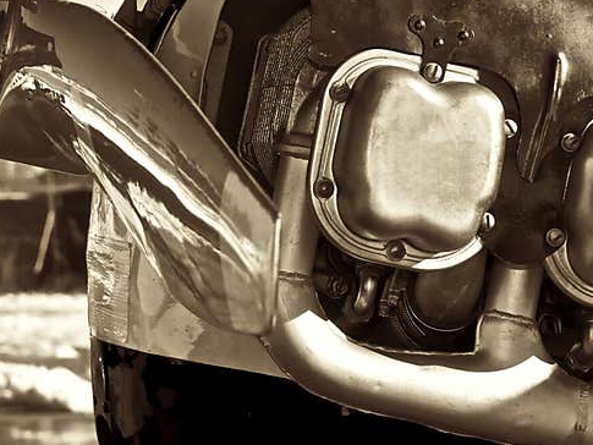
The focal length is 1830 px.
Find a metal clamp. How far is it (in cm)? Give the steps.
Location: (438, 43)
Edge pixels: (433, 83), (440, 20)
Apparent size = √((440 - 433)² + (83 - 20)²) = 63 px
Actual size ≈ 3.7 cm
Depth = focal length × actual size / apparent size = 1830 × 3.7 / 63 = 107.5 cm
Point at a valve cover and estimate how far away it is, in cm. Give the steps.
Location: (406, 160)
Edge pixels: (401, 53), (411, 268)
Apparent size = √((411 - 401)² + (268 - 53)²) = 215 px
Actual size ≈ 12.2 cm
Depth = focal length × actual size / apparent size = 1830 × 12.2 / 215 = 103.8 cm
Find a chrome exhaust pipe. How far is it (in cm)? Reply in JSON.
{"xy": [576, 405], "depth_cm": 108.7}
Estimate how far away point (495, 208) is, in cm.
108.3
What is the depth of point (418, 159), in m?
1.029
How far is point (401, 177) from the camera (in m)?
1.027
